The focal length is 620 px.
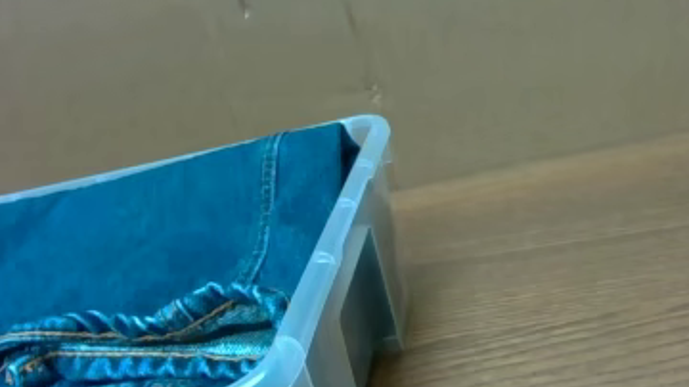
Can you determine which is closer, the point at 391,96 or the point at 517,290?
the point at 517,290

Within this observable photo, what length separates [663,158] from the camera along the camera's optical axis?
54.2cm

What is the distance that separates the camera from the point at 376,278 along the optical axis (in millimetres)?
393

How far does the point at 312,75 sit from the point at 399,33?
9.7 cm

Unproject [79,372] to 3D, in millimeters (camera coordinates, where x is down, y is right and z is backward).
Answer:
(82, -120, -296)

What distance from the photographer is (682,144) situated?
1.820 feet

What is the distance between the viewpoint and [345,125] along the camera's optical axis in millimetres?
413

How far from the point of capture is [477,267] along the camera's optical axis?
0.475m

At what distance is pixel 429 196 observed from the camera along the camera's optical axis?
2.032 ft

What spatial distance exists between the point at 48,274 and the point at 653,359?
0.354 metres

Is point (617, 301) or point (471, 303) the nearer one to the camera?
point (617, 301)

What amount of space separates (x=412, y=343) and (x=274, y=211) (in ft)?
0.455

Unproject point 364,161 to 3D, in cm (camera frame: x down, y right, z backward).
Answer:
(-1.8, 1.3, -36.1)

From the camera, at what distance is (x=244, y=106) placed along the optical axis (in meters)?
0.658

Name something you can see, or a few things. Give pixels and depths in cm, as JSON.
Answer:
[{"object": "jeans", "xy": [52, 292], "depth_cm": 36.0}]

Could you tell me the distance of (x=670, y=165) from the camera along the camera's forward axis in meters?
0.524

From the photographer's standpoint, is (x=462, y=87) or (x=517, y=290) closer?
(x=517, y=290)

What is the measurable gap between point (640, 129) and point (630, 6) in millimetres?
120
